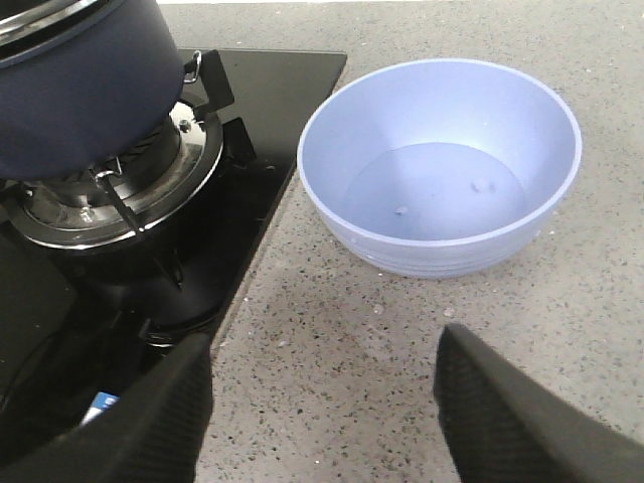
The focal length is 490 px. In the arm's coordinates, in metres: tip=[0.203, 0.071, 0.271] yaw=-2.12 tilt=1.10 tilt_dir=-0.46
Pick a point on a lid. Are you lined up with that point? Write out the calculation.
Lid: pixel (25, 17)
Spot straight below the gripper: below the picture
Offset right in the picture ≈ -0.144 m
Offset up in the picture ≈ 0.191 m
Picture right, in the arm's axes = (cos(yaw), sin(yaw)) = (cos(-2.12), sin(-2.12)) = (-0.522, -0.853)
Picture up, in the arm's axes = (-sin(yaw), cos(yaw)) = (0.853, -0.522)
Move = offset right * picture right + offset up * picture up = -0.144 * (-0.522, -0.853) + 0.191 * (0.853, -0.522) = (0.238, 0.023) m
Goal = tip + move = (0.203, 0.071) + (0.238, 0.023) = (0.441, 0.094) m
Length of the move = sqrt(0.238^2 + 0.023^2) = 0.239 m
Lined up (within 0.02 m)? 0.239 >= 0.02, so no
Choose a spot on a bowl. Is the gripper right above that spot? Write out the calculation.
Bowl: pixel (437, 163)
Spot straight below the gripper: below the picture
Offset right in the picture ≈ 0.058 m
Offset up in the picture ≈ 0.203 m
Picture right, in the arm's axes = (cos(yaw), sin(yaw)) = (cos(-2.12), sin(-2.12)) = (-0.522, -0.853)
Picture up, in the arm's axes = (-sin(yaw), cos(yaw)) = (0.853, -0.522)
Move = offset right * picture right + offset up * picture up = 0.058 * (-0.522, -0.853) + 0.203 * (0.853, -0.522) = (0.143, -0.155) m
Goal = tip + move = (0.203, 0.071) + (0.143, -0.155) = (0.346, -0.084) m
Length of the move = sqrt(0.143^2 + (-0.155)^2) = 0.211 m
Lined up (within 0.02 m)? 0.211 >= 0.02, so no
